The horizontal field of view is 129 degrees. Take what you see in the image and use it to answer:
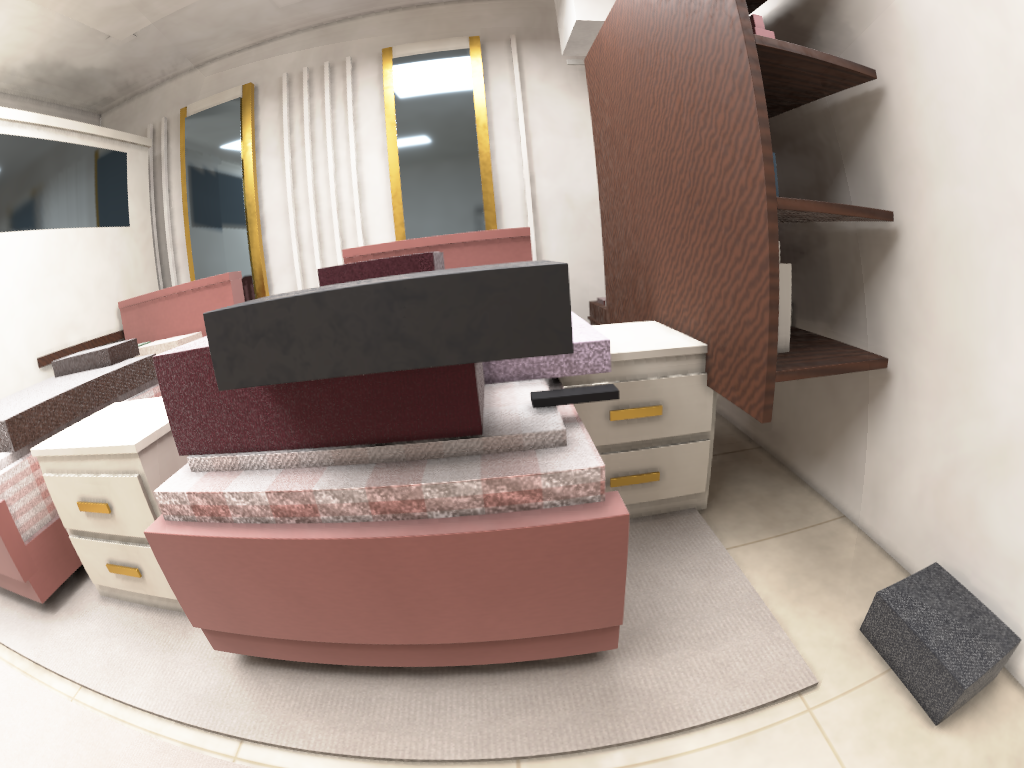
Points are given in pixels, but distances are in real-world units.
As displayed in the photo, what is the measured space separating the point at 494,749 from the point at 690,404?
3.458 feet

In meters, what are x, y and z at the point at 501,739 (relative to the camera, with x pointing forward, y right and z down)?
(0.694, -0.020, 0.691)

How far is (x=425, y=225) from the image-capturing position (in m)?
2.969

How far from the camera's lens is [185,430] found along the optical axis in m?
0.784

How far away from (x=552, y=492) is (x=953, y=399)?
1.042 m

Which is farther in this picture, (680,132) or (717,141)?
(680,132)

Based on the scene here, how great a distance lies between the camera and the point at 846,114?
938 millimetres

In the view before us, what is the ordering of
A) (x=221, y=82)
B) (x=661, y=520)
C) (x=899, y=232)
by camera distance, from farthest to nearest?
(x=221, y=82)
(x=661, y=520)
(x=899, y=232)

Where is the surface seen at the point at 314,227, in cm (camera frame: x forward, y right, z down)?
(297.0, -144.3, -114.3)

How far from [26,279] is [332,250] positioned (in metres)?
2.202

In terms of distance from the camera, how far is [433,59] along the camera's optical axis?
8.582ft

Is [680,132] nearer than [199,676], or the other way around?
[199,676]

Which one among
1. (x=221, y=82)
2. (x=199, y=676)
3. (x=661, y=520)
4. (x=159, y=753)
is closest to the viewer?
(x=159, y=753)

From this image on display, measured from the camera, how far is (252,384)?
634mm

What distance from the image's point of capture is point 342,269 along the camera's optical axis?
1.496 metres

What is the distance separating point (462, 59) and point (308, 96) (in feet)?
3.883

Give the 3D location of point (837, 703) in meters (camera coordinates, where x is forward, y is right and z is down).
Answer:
(0.607, 0.681, 0.669)

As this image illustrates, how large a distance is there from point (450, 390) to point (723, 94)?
37.93 inches

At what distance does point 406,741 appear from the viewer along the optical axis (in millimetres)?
689

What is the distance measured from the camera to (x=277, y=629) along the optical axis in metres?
0.759

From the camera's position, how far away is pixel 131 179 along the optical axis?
2.330 meters

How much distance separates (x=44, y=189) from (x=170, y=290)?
116.9 centimetres

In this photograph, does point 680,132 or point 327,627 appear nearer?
point 327,627
